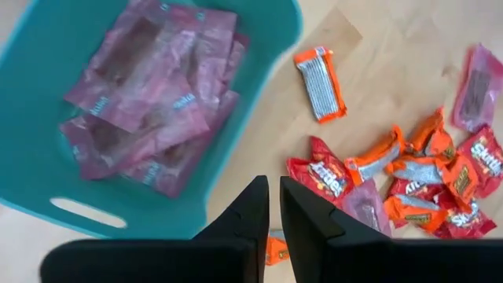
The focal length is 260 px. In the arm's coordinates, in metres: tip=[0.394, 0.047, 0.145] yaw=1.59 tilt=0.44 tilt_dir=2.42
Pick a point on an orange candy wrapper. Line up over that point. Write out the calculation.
Orange candy wrapper: at (364, 165)
Going straight down, the gripper lands at: (230, 164)
Gap right in the picture ≈ 0.154 m
Gap up in the picture ≈ -0.010 m
Picture right, in the arm's axes = (cos(yaw), sin(yaw)) = (cos(1.59), sin(1.59)) = (-0.019, 1.000)
Picture up, in the arm's axes = (-sin(yaw), cos(yaw)) = (-1.000, -0.019)
Move = gap right * picture right + gap up * picture up = 0.154 * (-0.019, 1.000) + (-0.010) * (-1.000, -0.019) = (0.007, 0.154) m
Target = tip + move = (0.394, 0.047) + (0.007, 0.154) = (0.401, 0.201) m
Distance to move = sqrt(0.007^2 + 0.154^2) = 0.154 m
Lined up before the move (within 0.02 m)? 0.154 >= 0.02, so no
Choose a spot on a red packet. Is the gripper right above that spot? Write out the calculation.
Red packet: at (465, 225)
Going straight down, the gripper lands at: (230, 164)
Gap right in the picture ≈ 0.299 m
Gap up in the picture ≈ -0.090 m
Picture right, in the arm's axes = (cos(yaw), sin(yaw)) = (cos(1.59), sin(1.59)) = (-0.019, 1.000)
Picture up, in the arm's axes = (-sin(yaw), cos(yaw)) = (-1.000, -0.019)
Move = gap right * picture right + gap up * picture up = 0.299 * (-0.019, 1.000) + (-0.090) * (-1.000, -0.019) = (0.084, 0.301) m
Target = tip + move = (0.394, 0.047) + (0.084, 0.301) = (0.478, 0.348) m
Distance to move = sqrt(0.084^2 + 0.301^2) = 0.313 m
Lined up (within 0.02 m)? 0.313 >= 0.02, so no
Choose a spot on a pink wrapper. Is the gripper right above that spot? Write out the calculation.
Pink wrapper: at (481, 86)
Going straight down, the gripper lands at: (230, 164)
Gap right in the picture ≈ 0.351 m
Gap up in the picture ≈ 0.086 m
Picture right, in the arm's axes = (cos(yaw), sin(yaw)) = (cos(1.59), sin(1.59)) = (-0.019, 1.000)
Picture up, in the arm's axes = (-sin(yaw), cos(yaw)) = (-1.000, -0.019)
Move = gap right * picture right + gap up * picture up = 0.351 * (-0.019, 1.000) + 0.086 * (-1.000, -0.019) = (-0.093, 0.349) m
Target = tip + move = (0.394, 0.047) + (-0.093, 0.349) = (0.301, 0.396) m
Distance to move = sqrt((-0.093)^2 + 0.349^2) = 0.361 m
Lined up (within 0.02 m)? 0.361 >= 0.02, so no
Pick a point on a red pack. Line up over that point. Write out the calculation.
Red pack: at (481, 148)
Going straight down, the gripper lands at: (230, 164)
Gap right in the picture ≈ 0.346 m
Gap up in the picture ≈ 0.004 m
Picture right, in the arm's axes = (cos(yaw), sin(yaw)) = (cos(1.59), sin(1.59)) = (-0.019, 1.000)
Picture up, in the arm's axes = (-sin(yaw), cos(yaw)) = (-1.000, -0.019)
Move = gap right * picture right + gap up * picture up = 0.346 * (-0.019, 1.000) + 0.004 * (-1.000, -0.019) = (-0.011, 0.346) m
Target = tip + move = (0.394, 0.047) + (-0.011, 0.346) = (0.383, 0.393) m
Distance to move = sqrt((-0.011)^2 + 0.346^2) = 0.346 m
Lined up before the move (within 0.02 m)? 0.346 >= 0.02, so no
